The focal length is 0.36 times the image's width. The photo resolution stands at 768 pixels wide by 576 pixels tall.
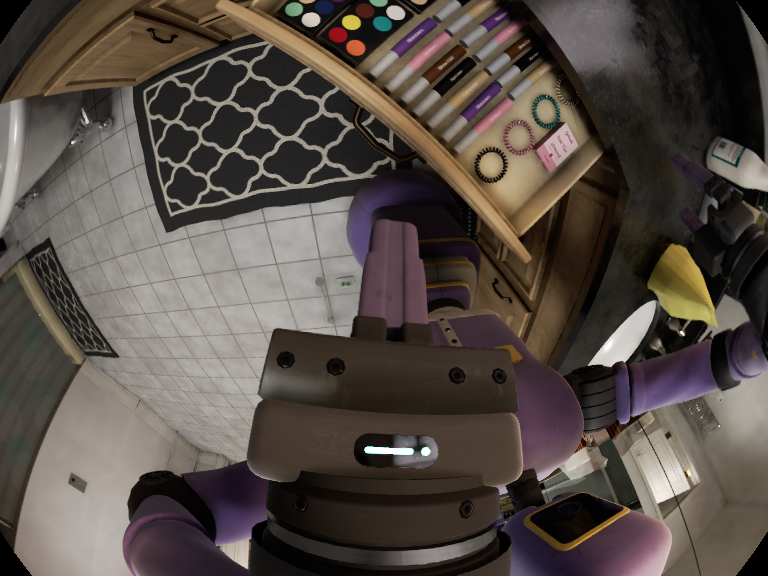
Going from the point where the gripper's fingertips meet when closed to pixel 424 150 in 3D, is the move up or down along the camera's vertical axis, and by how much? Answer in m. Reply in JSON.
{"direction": "up", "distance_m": 0.132}

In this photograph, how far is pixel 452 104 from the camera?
30.4 centimetres

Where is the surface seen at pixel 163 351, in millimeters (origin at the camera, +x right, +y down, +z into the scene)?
(-1521, 438, 1427)

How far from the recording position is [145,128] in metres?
0.692

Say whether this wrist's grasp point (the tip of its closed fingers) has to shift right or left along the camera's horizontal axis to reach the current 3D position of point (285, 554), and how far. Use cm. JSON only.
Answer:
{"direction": "left", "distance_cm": 2.4}

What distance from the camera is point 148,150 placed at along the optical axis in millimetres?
749

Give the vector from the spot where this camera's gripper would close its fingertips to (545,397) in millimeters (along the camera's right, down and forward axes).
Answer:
(182, 152, 133)

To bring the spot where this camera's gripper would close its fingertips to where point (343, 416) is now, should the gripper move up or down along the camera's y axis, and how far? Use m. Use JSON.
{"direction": "down", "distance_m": 0.055}

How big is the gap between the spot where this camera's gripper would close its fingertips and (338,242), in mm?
1035

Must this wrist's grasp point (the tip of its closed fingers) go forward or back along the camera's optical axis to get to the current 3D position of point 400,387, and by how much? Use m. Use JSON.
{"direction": "back", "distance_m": 0.063}

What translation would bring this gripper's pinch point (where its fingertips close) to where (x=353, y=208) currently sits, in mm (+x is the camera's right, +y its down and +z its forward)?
(-109, -246, 779)

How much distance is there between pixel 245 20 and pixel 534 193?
488 millimetres

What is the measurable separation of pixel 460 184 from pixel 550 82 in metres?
0.262

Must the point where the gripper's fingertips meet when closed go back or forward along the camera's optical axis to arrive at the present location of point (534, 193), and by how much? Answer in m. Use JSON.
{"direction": "forward", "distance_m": 0.273}

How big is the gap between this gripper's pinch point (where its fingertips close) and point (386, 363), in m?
0.075

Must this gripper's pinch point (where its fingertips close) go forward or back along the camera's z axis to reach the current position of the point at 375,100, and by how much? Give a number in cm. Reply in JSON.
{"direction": "forward", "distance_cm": 11.8}

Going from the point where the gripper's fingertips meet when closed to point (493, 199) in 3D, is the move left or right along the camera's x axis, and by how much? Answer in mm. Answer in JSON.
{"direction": "right", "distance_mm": 175}

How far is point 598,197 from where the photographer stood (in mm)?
385

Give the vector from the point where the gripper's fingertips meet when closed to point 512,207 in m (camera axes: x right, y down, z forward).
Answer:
(0.214, -0.111, 0.290)
